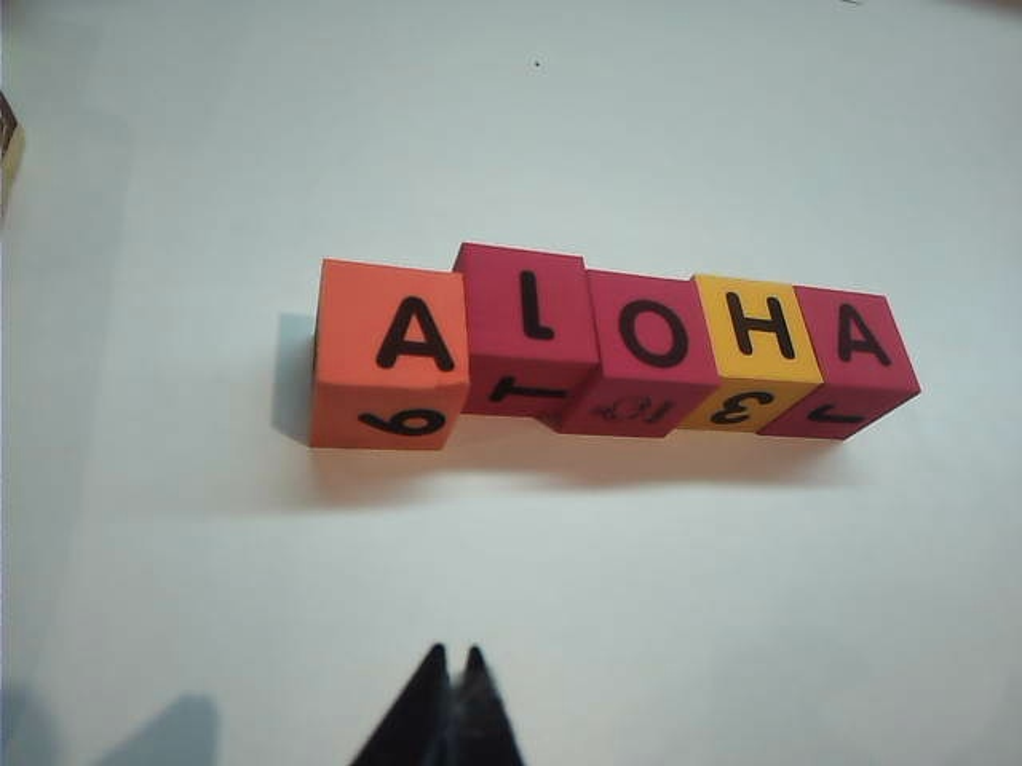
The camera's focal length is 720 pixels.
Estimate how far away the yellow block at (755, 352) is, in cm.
32.4
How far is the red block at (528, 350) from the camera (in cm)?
29.9
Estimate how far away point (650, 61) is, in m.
0.463
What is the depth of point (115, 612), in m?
0.231
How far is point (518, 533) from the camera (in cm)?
28.2
